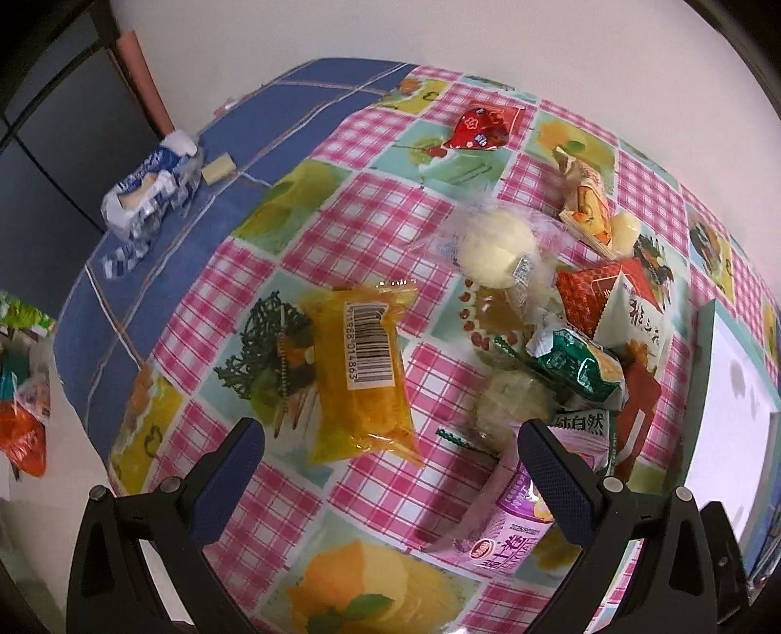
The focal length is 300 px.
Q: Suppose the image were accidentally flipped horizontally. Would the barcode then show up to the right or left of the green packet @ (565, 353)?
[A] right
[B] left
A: A
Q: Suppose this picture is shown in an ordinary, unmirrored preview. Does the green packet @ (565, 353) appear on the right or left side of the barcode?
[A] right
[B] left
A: A
